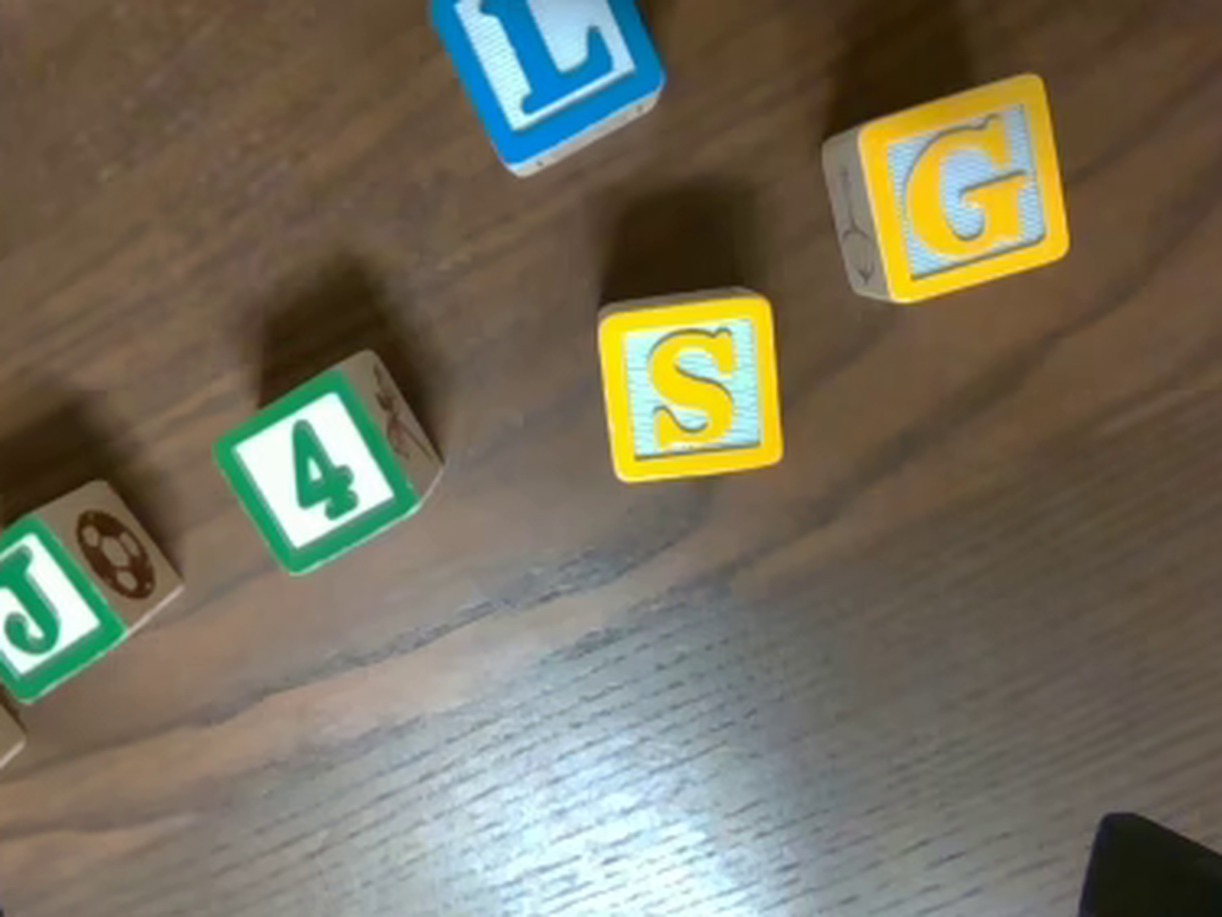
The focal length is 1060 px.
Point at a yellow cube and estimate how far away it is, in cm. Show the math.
Location: (947, 183)
Edges: (925, 105), (974, 284)
Apparent span = sqrt((974 - 925)^2 + (284 - 105)^2) = 186 px
Physical span: about 3.0 cm
Distance = focal length * physical span / apparent span = 1060 * 3.0 / 186 = 17.1 cm
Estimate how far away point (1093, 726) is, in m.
0.229
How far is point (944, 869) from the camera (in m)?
0.242
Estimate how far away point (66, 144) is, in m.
0.211
